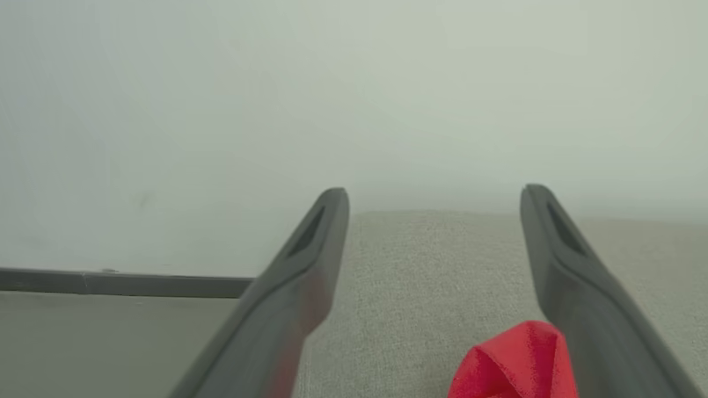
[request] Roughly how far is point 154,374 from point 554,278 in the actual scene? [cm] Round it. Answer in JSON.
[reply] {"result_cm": 75}
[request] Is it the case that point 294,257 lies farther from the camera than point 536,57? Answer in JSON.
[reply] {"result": false}
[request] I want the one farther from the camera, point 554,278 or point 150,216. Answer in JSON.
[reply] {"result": "point 150,216"}
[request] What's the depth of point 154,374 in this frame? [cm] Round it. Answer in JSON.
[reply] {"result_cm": 70}
